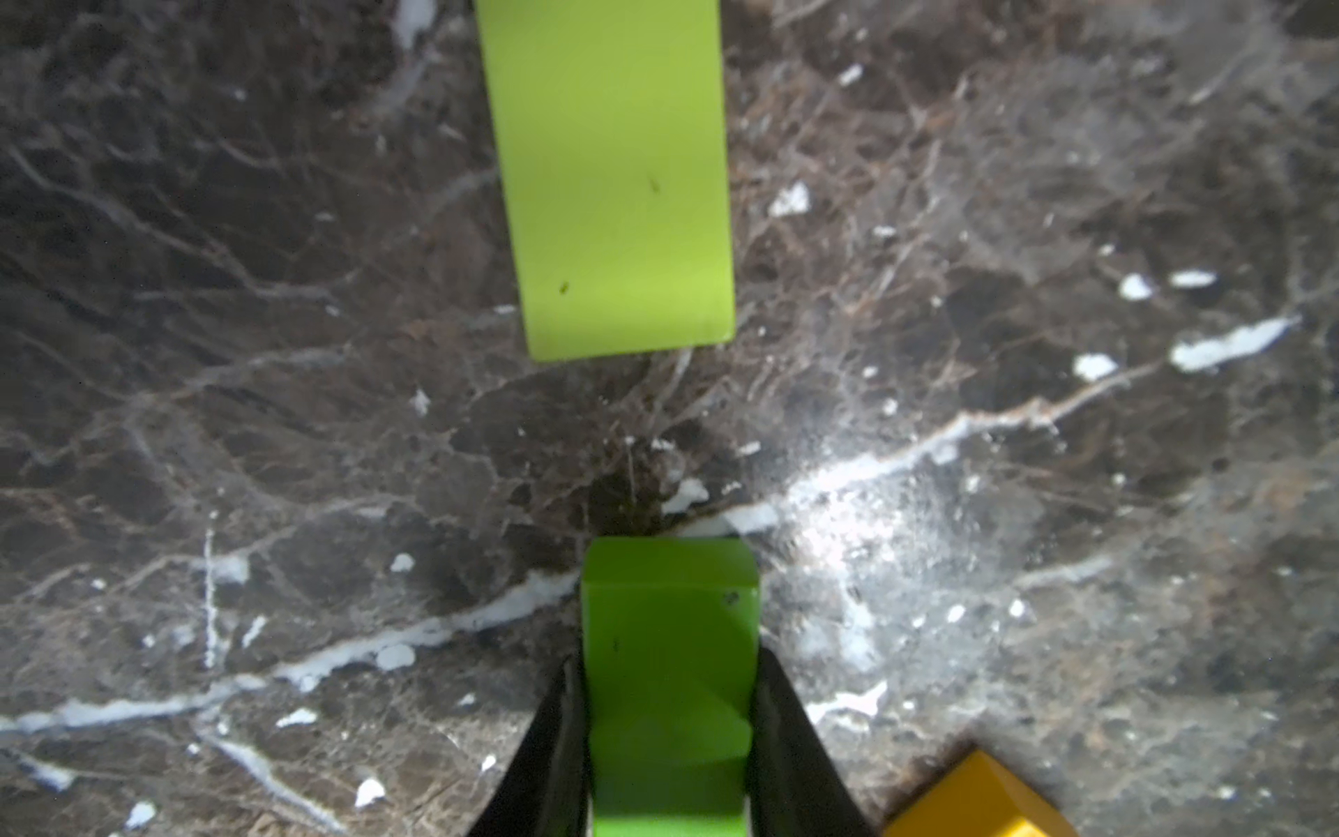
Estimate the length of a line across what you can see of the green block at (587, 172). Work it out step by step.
Physical span ≈ 3.0 cm
Endpoints: (502, 181), (726, 159)
Span in pixels = √((726 − 502)² + (181 − 159)²) = 225 px
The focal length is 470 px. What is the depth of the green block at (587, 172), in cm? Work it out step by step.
Depth = focal length × physical span / span in pixels = 470 × 3.0 / 225 = 6.3 cm
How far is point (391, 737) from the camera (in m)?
0.102
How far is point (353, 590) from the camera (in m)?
0.093
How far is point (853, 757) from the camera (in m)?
0.102
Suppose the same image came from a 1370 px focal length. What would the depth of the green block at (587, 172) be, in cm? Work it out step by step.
Depth = focal length × physical span / span in pixels = 1370 × 3.0 / 225 = 18.3 cm
